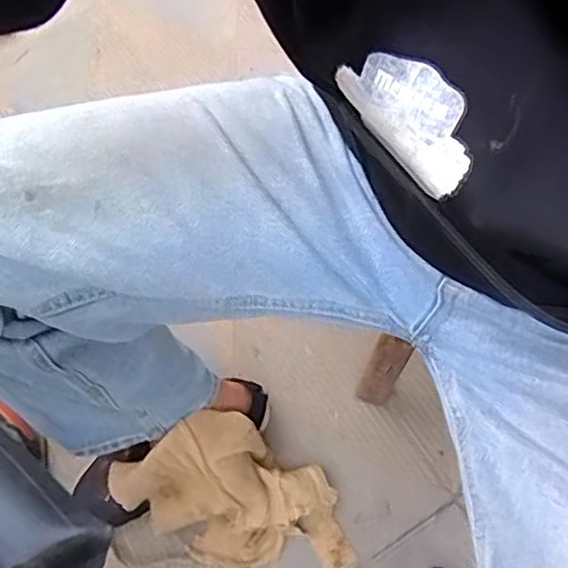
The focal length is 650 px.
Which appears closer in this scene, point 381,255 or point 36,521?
point 36,521

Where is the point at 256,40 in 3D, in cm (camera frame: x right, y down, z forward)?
(-4.3, -38.8, 103.2)

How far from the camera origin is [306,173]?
0.456m

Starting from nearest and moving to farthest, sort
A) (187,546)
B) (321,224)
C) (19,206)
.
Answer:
(19,206)
(321,224)
(187,546)

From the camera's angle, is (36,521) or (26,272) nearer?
(36,521)

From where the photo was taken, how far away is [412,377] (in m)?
0.793

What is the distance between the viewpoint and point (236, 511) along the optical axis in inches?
27.76

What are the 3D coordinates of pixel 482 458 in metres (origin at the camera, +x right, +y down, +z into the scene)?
(0.120, 0.106, 0.398)

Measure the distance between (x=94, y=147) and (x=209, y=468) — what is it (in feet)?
1.233

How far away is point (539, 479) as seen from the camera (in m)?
0.365

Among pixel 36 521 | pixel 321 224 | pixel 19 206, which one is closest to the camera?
pixel 36 521

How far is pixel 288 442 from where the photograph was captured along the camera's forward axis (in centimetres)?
78.9

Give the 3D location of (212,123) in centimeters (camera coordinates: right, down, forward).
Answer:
(-4.9, -11.1, 44.8)

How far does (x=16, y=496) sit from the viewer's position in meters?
0.255

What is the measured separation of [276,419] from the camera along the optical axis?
31.49 inches

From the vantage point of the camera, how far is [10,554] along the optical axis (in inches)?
9.48

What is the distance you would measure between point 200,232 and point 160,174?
47mm

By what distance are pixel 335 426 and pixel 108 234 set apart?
45.5cm

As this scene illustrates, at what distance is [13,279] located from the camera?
419 millimetres

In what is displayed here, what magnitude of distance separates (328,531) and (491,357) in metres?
0.401

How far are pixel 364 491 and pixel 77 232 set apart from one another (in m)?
0.488

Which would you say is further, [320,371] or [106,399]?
[320,371]

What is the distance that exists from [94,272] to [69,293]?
28 mm
